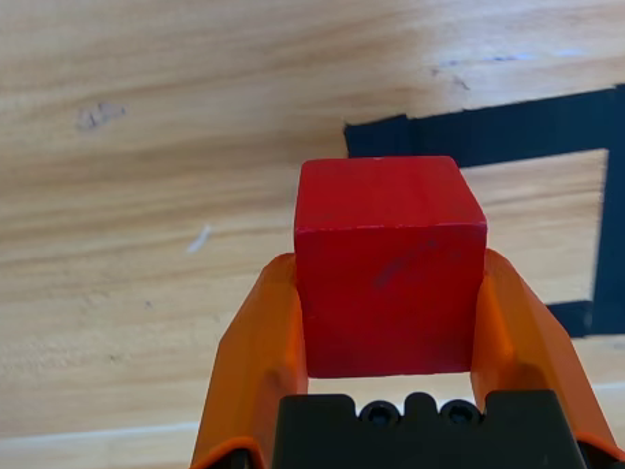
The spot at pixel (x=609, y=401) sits 0.227 m from the camera.
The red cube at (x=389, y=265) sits 0.111 m from the camera.
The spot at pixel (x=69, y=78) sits 0.171 m from the camera.
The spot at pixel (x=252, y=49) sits 0.161 m from the camera.
